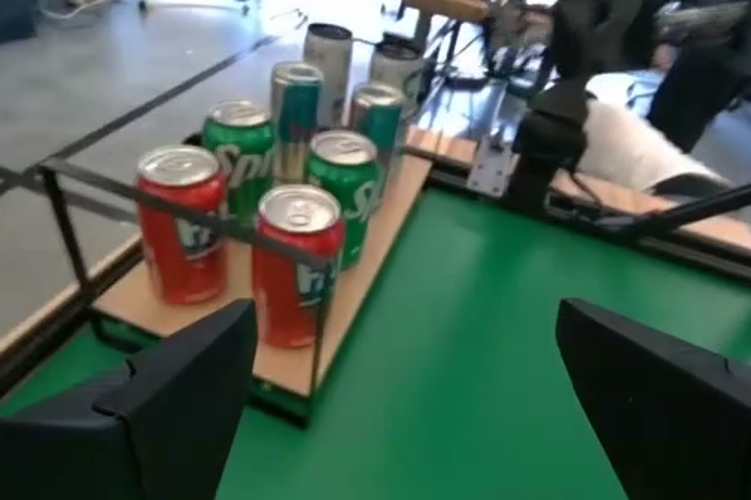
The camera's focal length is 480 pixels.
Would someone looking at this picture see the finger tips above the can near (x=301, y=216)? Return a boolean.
false
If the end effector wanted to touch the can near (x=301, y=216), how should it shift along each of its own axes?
left by 5.4 centimetres, down by 4.5 centimetres and forward by 22.2 centimetres
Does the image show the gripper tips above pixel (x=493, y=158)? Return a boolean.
false
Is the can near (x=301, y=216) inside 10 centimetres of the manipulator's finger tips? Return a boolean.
false
